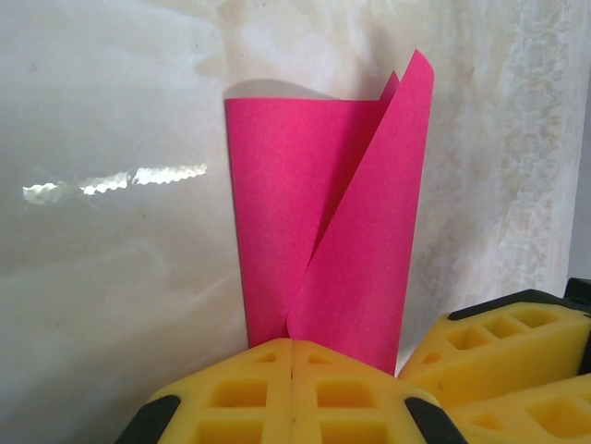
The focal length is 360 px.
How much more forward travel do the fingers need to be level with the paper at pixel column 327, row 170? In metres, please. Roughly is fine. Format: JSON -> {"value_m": 0.02}
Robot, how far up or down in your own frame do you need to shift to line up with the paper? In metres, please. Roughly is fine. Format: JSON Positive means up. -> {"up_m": 0.04}
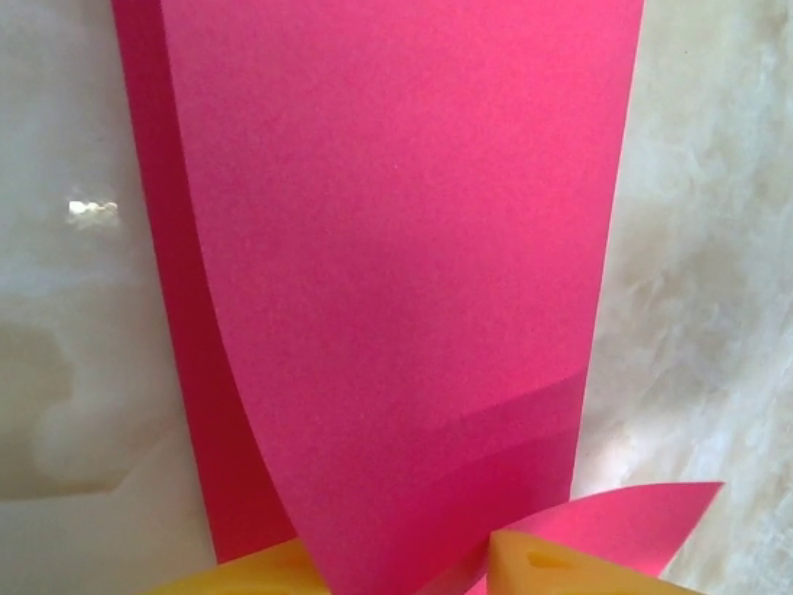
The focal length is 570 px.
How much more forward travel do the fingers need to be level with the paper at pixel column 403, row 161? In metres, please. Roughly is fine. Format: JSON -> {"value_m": 0.03}
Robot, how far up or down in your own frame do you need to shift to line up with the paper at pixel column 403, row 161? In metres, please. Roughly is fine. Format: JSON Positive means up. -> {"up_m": 0.06}
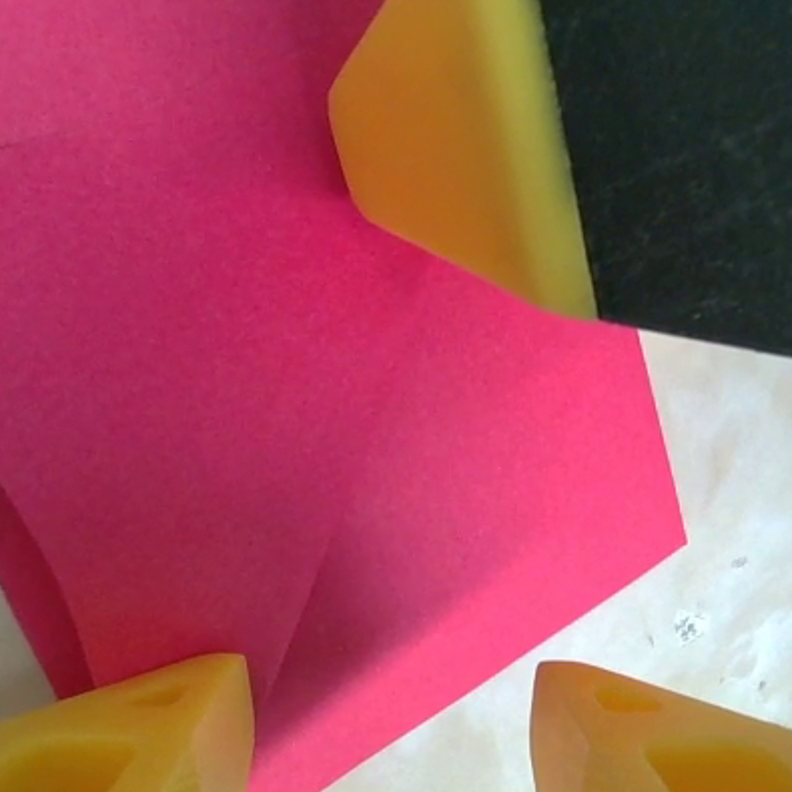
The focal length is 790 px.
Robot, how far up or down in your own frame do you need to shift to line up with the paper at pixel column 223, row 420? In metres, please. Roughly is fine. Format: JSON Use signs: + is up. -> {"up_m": 0.03}
